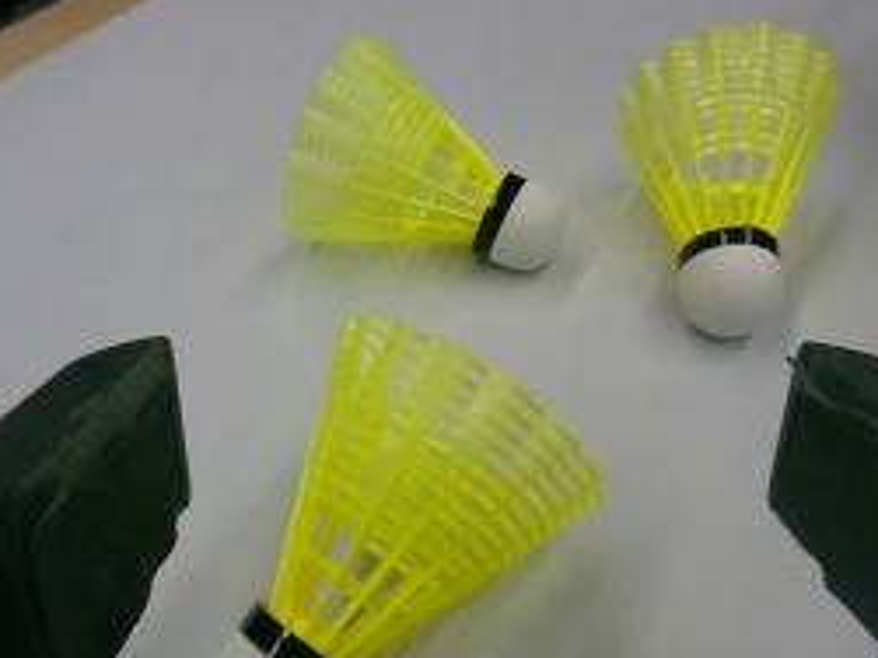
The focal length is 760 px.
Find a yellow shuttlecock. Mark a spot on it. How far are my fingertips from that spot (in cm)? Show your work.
Where the fingertips would meet: at (463, 380), depth ≈ 10.8 cm
Yellow shuttlecock: at (732, 99), depth ≈ 20.8 cm
Ahead = object depth - fingertip depth = 20.8 - 10.8 = 10.0 cm
Right of the fingertips ≈ 7.9 cm
Down from the fingertips ≈ -8.2 cm
Total distance = sqrt(ahead^2 + right^2 + down^2) = sqrt(10.0^2 + 7.9^2 + (-8.2)^2) = 15.2 cm
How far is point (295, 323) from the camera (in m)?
0.230
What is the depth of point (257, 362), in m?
0.221
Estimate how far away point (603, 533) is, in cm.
17.7
